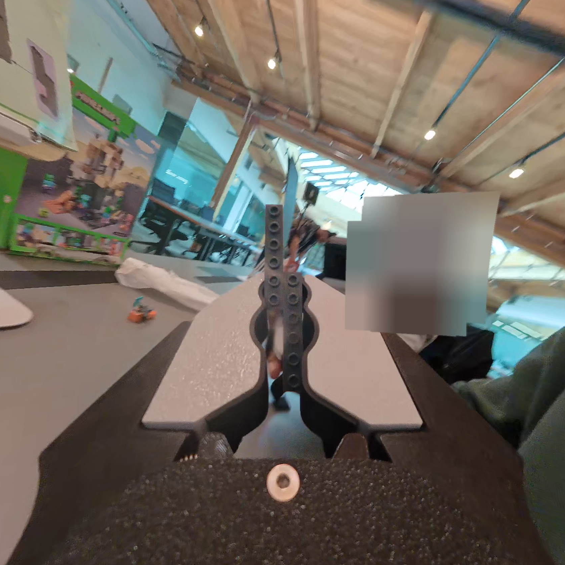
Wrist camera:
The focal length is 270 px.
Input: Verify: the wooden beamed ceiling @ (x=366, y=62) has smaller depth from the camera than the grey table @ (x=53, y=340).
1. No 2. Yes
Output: 1
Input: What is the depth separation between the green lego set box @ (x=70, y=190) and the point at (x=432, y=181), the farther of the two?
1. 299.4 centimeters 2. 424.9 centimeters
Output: 2
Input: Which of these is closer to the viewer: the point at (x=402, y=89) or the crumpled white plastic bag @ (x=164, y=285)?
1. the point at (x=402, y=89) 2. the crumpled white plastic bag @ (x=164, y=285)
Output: 2
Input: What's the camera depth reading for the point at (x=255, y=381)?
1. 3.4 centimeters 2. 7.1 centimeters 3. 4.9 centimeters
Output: 2
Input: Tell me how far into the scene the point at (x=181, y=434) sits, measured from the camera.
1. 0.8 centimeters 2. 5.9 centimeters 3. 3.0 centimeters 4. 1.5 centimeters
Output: 2
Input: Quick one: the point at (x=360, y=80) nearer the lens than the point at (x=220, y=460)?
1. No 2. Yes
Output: 1
